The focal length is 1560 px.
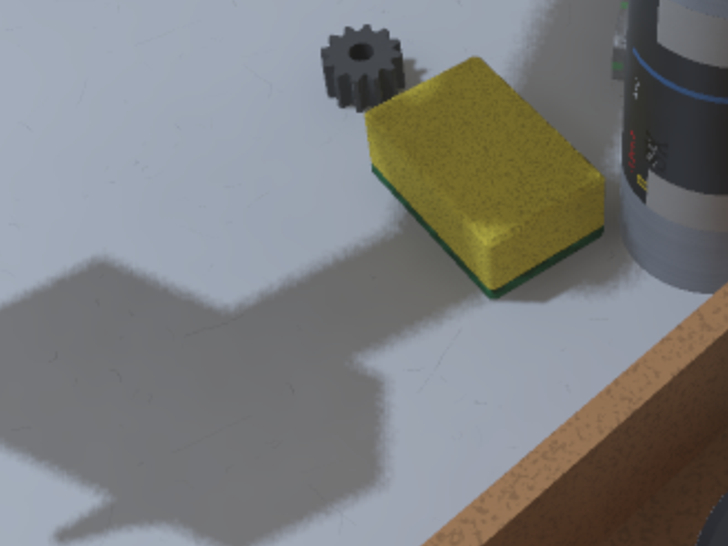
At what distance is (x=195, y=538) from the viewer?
577mm

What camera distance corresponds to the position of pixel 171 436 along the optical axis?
1.987 ft

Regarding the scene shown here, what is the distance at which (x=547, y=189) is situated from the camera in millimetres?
615

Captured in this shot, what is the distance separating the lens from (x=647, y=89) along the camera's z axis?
55.5 cm

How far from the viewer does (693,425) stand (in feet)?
1.805

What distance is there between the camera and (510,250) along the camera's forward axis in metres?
0.610
